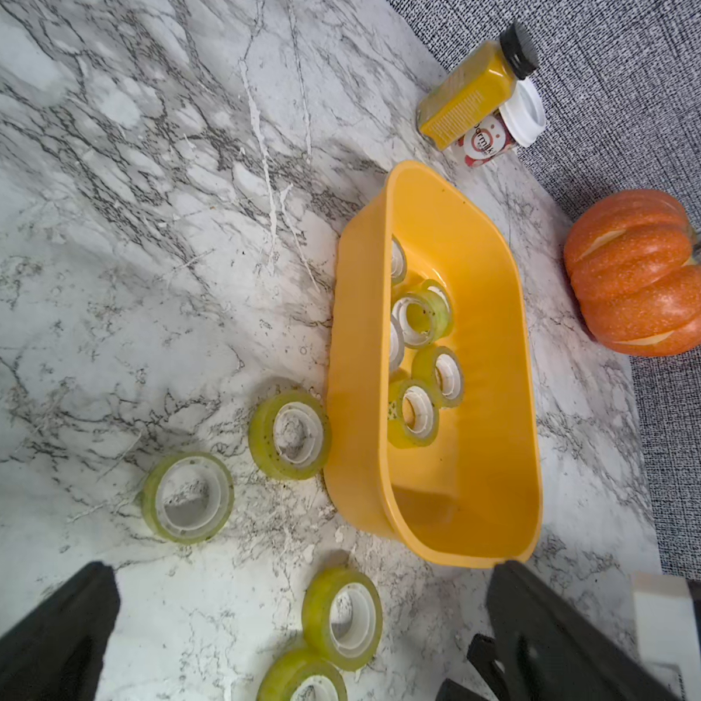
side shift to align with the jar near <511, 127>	Right: 214 millimeters.
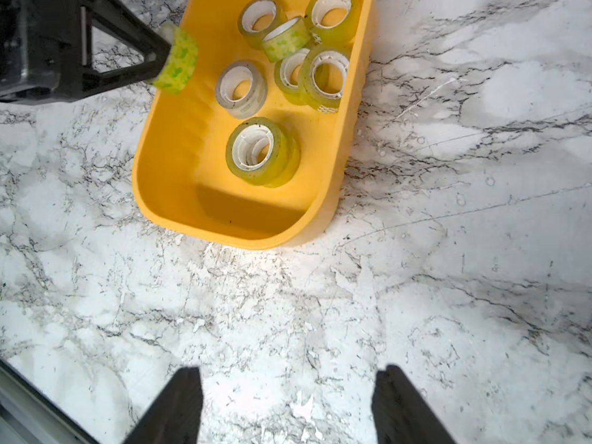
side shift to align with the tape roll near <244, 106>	Left: 42 millimeters.
